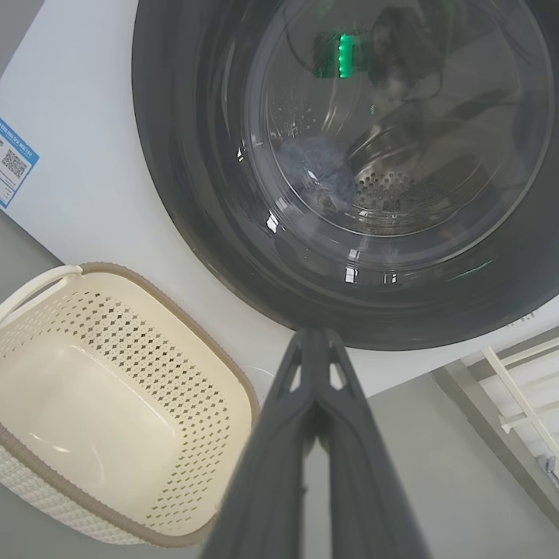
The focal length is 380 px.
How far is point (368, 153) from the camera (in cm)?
40.8
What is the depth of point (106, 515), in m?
0.314
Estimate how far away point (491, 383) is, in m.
1.899
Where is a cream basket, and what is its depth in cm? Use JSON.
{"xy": [103, 408], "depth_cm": 49.4}
